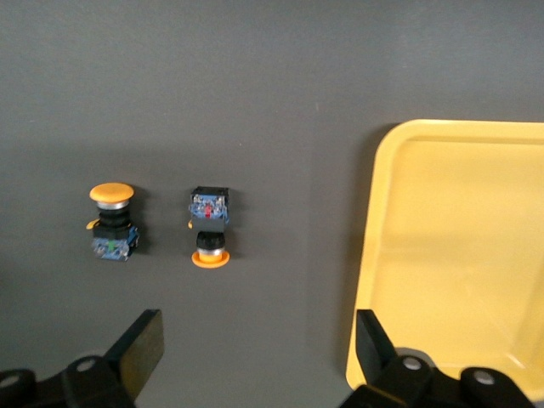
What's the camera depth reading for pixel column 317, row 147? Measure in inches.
12.8
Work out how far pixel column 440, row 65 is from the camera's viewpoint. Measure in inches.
11.6
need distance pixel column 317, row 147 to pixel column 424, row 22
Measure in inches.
5.5
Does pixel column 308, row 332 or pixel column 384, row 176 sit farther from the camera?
pixel column 308, row 332
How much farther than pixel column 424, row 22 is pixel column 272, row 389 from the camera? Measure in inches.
6.1
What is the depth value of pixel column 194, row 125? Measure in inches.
12.6
